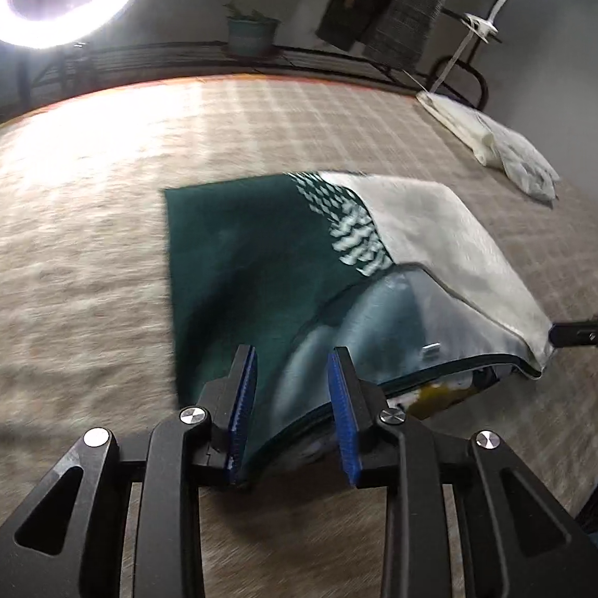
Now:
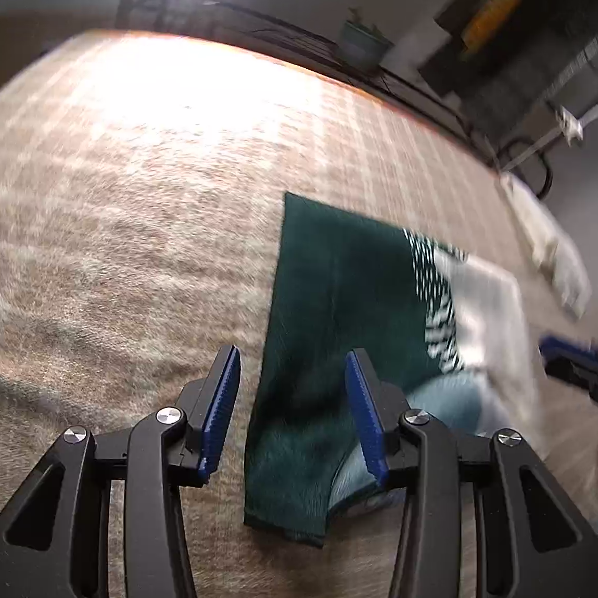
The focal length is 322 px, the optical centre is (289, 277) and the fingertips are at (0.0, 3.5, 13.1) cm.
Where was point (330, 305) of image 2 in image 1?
[227, 271]
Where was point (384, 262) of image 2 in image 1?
[275, 207]
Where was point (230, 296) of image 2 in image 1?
[134, 298]
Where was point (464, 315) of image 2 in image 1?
[383, 218]
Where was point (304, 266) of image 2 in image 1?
[194, 247]
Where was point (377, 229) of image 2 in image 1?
[260, 183]
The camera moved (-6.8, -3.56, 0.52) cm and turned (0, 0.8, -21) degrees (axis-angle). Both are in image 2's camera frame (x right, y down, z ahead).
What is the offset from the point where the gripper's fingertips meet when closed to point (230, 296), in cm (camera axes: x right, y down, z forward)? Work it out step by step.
Same point in image 1: (134, 298)
Lens distortion: too large to triangulate
Depth ≈ 18.9 cm
Right of the camera = (x - centre x) * depth / focal length = (230 - 289) * 18.9 / 322 = -3.5 cm
Down from the camera = (y - centre y) * depth / focal length = (296 - 277) * 18.9 / 322 = 1.1 cm
From the fingertips = (right, down, depth) - fingertips = (-3.5, 1.1, 18.9) - (0.0, 3.5, 13.1) = (-3.5, -2.4, 5.8) cm
If I closed now, would that point be between the fingertips? no
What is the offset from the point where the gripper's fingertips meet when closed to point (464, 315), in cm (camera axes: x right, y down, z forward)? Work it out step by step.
Same point in image 1: (383, 218)
Lens distortion: too large to triangulate
Depth ≈ 23.6 cm
Right of the camera ≈ 14.5 cm
Down from the camera ≈ 3.1 cm
From the fingertips = (right, down, depth) - fingertips = (14.5, 3.1, 23.6) - (0.0, 3.5, 13.1) = (14.5, -0.4, 10.5) cm
If I closed now, would that point be between the fingertips? no
